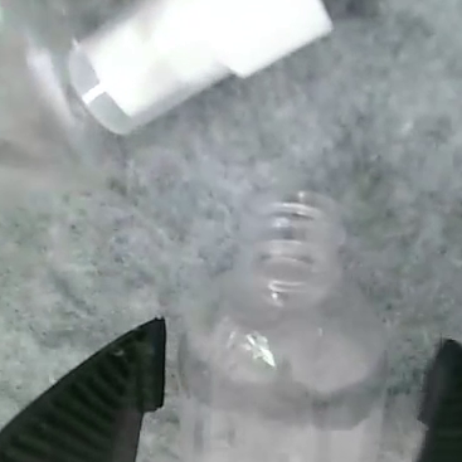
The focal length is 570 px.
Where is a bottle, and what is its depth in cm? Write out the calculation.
Pixel: (281, 361)
Edge pixels: (179, 371), (385, 371)
Apparent size = 385 − 179 = 206 px
True size ≈ 5.1 cm
Distance = focal length × true size ÷ apparent size = 570 × 5.1 ÷ 206 = 14.1 cm
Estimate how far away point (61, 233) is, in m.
0.130
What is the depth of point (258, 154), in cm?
12.0
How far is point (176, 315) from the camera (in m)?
0.136
